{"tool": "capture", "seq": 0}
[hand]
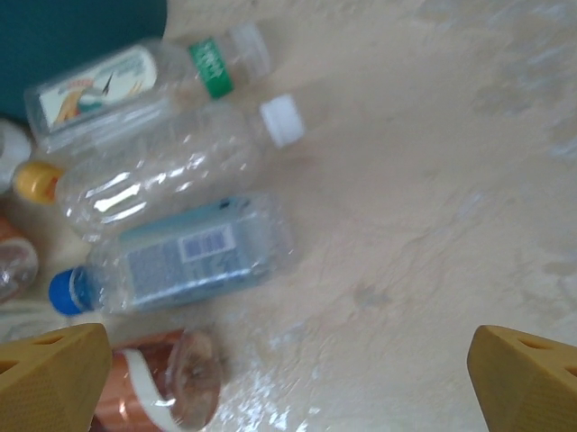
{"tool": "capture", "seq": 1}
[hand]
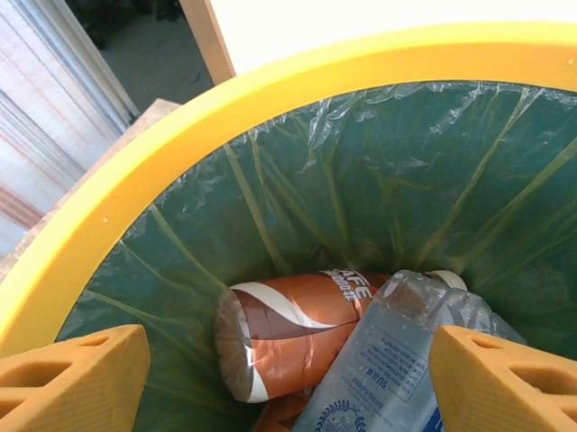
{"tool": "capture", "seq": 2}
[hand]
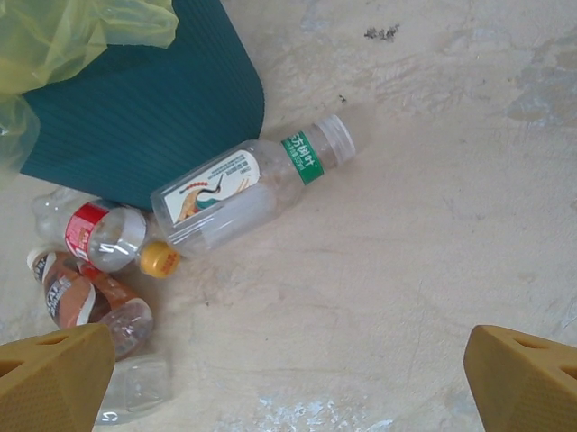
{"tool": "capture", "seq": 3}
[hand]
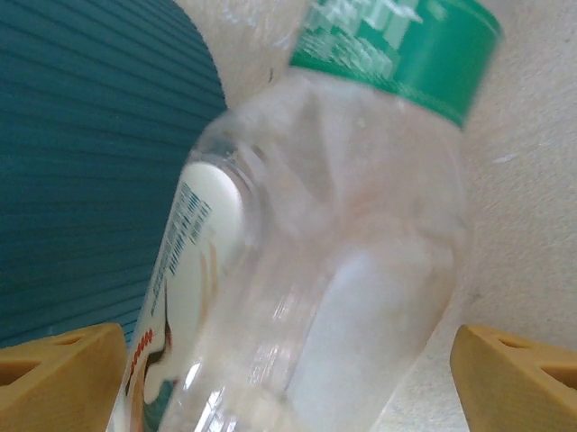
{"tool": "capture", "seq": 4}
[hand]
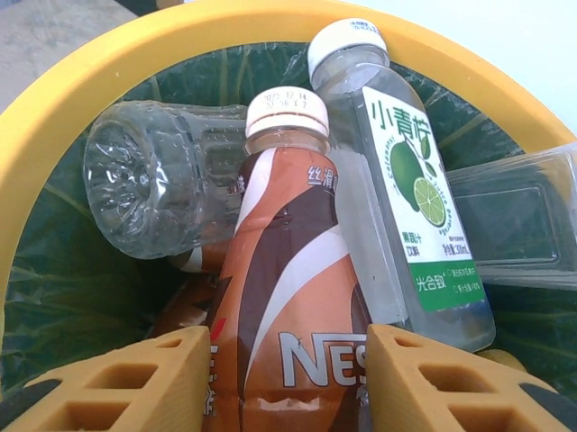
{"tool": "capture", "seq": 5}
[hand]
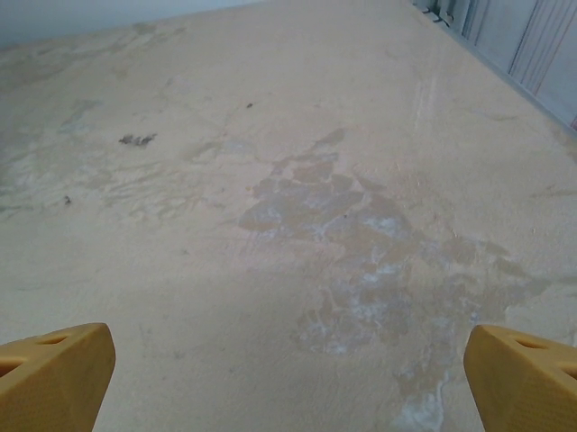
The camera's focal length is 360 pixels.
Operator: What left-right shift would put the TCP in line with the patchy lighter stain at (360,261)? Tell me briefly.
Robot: Looks like 4.0 cm right.
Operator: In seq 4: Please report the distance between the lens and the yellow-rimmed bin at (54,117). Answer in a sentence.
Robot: It's 12.4 cm away.
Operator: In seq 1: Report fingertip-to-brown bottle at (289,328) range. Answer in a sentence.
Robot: I'd put it at 7.0 cm.
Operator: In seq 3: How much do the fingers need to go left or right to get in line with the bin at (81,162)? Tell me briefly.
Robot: 5.0 cm left, roughly.
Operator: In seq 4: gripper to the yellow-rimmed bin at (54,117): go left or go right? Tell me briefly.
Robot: Left, as far as I can tell.
